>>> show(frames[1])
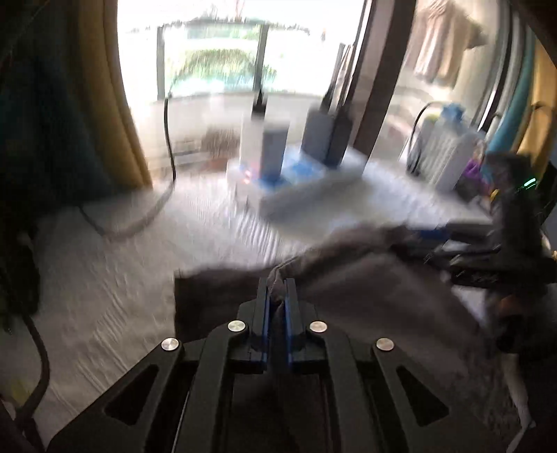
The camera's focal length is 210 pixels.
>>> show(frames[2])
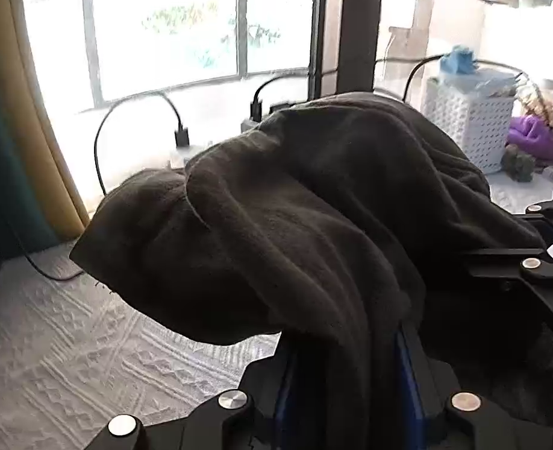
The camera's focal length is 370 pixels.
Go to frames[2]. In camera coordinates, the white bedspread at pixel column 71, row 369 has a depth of 24.6 centimetres.
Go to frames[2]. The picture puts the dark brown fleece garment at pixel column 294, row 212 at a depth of 11.5 centimetres.
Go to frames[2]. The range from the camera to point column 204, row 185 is 11.2 centimetres.
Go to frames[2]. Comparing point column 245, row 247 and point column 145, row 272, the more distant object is point column 145, row 272.
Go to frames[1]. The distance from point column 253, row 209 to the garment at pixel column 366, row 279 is 13.1 centimetres.
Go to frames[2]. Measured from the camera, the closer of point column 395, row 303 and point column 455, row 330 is point column 395, row 303.
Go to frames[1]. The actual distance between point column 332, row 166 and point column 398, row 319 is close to 20.0 centimetres.
